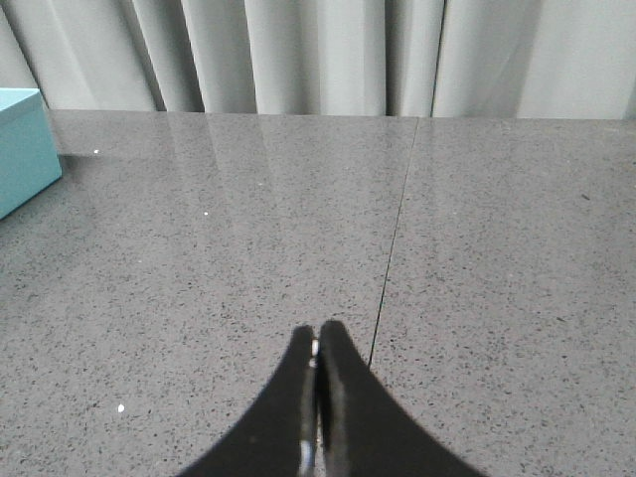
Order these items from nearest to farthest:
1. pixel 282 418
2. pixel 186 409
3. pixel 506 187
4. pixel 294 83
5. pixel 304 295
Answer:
pixel 282 418, pixel 186 409, pixel 304 295, pixel 506 187, pixel 294 83

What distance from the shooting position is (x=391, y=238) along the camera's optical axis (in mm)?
434

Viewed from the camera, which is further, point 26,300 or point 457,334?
point 26,300

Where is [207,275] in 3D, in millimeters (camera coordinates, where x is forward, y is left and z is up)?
(411, 91, -41)

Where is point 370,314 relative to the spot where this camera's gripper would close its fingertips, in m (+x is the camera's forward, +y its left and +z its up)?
(0.242, -0.037, -0.032)

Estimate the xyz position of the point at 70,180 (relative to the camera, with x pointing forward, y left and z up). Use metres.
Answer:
(0.576, 0.286, 0.055)

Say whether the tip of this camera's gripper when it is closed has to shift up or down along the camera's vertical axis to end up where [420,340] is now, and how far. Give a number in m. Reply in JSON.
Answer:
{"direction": "down", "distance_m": 0.046}

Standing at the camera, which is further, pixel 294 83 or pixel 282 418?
pixel 294 83

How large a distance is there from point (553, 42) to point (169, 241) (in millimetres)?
497

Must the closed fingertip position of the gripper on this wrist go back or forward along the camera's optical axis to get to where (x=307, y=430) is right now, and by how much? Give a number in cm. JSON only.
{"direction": "back", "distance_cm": 4.4}

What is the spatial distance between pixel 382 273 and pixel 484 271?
80 mm

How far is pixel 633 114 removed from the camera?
594 mm

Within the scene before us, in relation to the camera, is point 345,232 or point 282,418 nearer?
point 282,418

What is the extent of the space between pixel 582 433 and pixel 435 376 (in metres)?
0.084

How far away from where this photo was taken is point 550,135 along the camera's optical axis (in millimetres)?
576

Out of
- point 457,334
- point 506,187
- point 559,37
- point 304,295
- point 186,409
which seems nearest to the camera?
point 186,409

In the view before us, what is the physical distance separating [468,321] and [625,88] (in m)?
0.416

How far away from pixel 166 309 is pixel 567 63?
21.12 inches

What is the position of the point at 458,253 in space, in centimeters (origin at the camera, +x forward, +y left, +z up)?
(41.0, -12.0, -2.2)

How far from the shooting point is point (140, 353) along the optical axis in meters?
0.346

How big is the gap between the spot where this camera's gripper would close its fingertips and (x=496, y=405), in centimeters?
21.5

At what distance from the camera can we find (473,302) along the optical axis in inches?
14.22

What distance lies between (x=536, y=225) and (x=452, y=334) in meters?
0.159

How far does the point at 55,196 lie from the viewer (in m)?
0.546

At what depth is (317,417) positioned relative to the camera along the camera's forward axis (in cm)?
8.9

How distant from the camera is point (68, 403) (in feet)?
1.034

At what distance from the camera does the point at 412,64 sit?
61.9 cm
